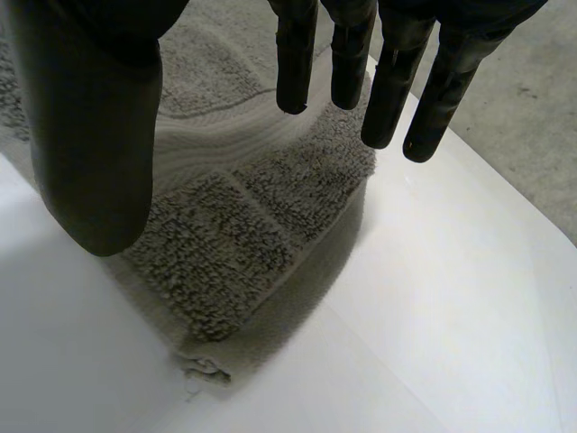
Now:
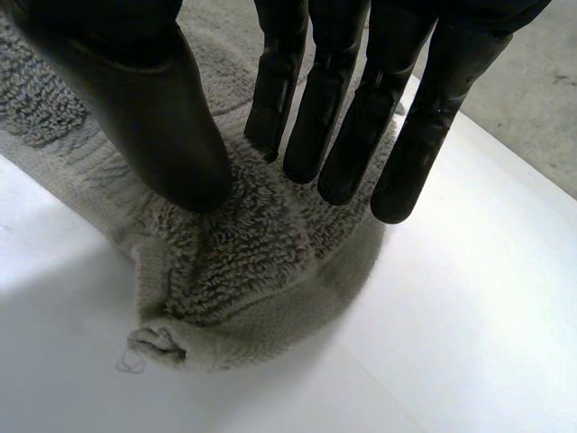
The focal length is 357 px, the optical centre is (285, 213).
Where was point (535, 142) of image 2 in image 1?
[498, 147]
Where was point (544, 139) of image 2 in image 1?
[506, 145]
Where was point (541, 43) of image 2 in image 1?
[508, 57]
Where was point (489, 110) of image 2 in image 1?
[460, 115]
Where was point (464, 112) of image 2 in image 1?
hidden
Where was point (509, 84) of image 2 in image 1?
[479, 92]
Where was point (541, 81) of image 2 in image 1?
[506, 92]
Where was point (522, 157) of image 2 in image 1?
[486, 160]
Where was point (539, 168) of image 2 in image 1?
[500, 171]
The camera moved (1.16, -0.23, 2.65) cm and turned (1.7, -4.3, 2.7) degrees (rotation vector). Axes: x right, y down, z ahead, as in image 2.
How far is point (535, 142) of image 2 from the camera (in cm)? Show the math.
In image 1: (498, 147)
Lens distortion: small
With the camera's turn undone = (498, 147) rotated by (-1.7, 4.3, -2.7) degrees = (531, 144)
Parallax in x = 531 - 535 = -4 px, too small to triangulate
Depth by eye: about 52.4 cm
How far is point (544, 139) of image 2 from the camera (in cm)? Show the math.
In image 1: (506, 145)
Lens distortion: small
With the camera's turn undone = (506, 145) rotated by (-1.7, 4.3, -2.7) degrees = (540, 141)
Parallax in x = 540 - 544 = -4 px, too small to triangulate
Depth by eye: about 51.7 cm
